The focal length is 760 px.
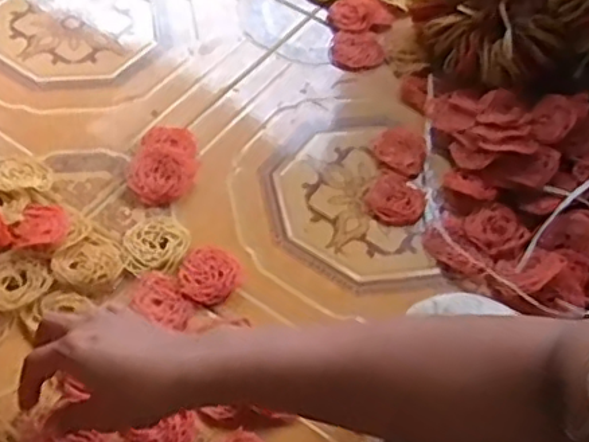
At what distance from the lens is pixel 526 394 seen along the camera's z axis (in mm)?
423

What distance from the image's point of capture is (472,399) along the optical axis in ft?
1.427

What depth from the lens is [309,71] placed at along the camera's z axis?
2.785 feet

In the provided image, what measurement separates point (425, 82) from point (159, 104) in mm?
291

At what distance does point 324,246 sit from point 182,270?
0.135m

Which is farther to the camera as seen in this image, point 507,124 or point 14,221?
point 507,124

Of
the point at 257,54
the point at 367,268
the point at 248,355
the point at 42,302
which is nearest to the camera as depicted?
the point at 248,355

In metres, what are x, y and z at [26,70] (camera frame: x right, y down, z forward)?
(-0.287, -0.161, 0.793)

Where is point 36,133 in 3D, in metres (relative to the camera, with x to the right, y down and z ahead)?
(-0.260, -0.088, 0.753)

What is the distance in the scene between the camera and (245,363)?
46.6 centimetres

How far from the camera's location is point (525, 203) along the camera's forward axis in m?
0.733

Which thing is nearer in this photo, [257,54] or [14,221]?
[14,221]

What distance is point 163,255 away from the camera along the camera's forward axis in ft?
2.184

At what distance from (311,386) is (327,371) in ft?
0.046

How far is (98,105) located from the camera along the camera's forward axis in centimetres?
76.8

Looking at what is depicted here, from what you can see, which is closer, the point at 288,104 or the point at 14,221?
the point at 14,221

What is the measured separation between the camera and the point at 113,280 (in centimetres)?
63.9

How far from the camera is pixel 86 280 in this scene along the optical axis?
63.6cm

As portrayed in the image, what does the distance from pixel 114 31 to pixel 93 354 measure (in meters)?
0.486

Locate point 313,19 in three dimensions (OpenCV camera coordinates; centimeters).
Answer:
(2.3, -24.3, 90.3)

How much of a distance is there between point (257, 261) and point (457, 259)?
181mm

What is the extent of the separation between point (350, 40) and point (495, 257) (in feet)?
1.056

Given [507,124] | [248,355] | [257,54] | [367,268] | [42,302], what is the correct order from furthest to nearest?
1. [257,54]
2. [507,124]
3. [367,268]
4. [42,302]
5. [248,355]
